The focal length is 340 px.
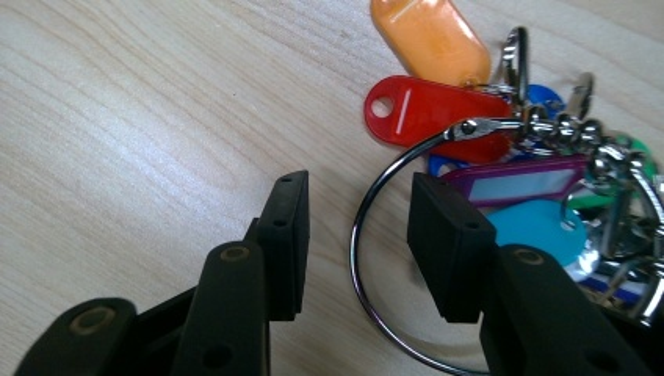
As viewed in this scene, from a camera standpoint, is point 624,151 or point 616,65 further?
point 616,65

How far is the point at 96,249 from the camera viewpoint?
4.65 inches

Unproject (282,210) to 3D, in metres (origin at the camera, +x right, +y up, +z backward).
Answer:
(-0.011, -0.005, -0.077)

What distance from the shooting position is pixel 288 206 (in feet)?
0.258

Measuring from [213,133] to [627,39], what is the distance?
141mm

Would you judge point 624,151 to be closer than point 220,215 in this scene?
Yes

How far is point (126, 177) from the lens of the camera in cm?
11.6

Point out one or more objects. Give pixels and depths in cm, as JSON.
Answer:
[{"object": "red tag", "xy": [423, 110], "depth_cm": 10.8}, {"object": "orange tag", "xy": [431, 36], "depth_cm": 10.8}]

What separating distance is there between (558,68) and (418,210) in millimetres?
74

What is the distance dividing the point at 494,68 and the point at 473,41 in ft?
0.040

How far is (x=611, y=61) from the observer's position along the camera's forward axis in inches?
4.42

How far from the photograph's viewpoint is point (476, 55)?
4.24 inches

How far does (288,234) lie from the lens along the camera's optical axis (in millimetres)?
71

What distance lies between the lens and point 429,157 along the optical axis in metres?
0.113

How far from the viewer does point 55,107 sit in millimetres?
114

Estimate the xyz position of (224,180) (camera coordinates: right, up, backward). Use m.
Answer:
(-0.036, 0.002, -0.116)

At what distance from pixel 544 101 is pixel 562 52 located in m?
0.019

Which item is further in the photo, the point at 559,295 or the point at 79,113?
the point at 79,113
